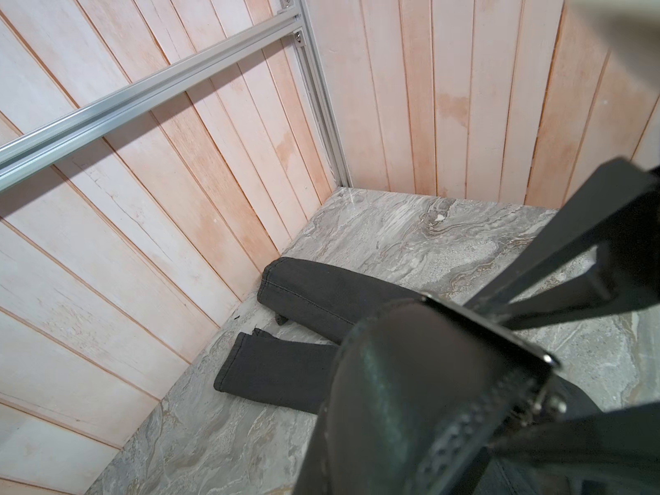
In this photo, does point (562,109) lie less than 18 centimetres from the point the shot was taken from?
no
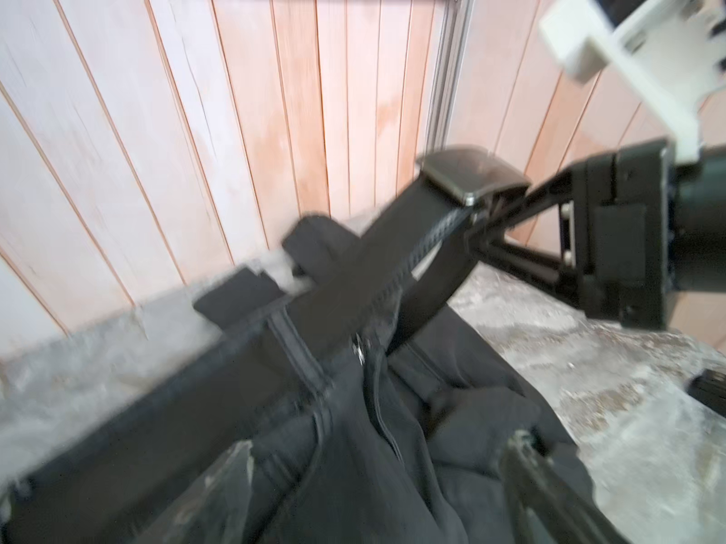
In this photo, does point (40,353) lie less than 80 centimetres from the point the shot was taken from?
yes
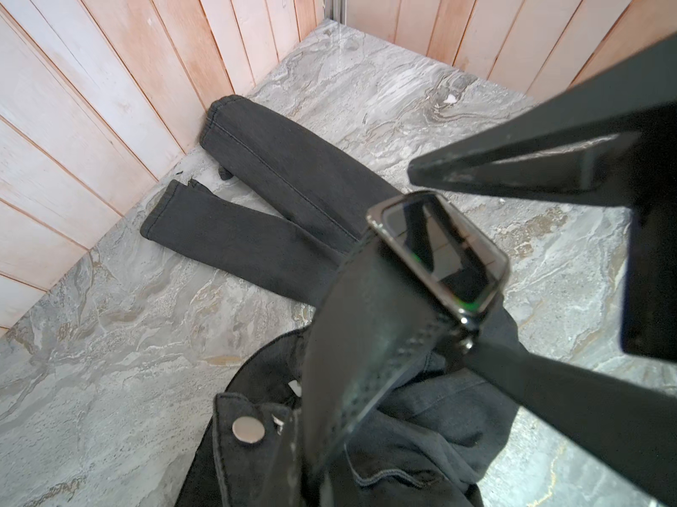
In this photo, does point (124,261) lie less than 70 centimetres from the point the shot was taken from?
yes
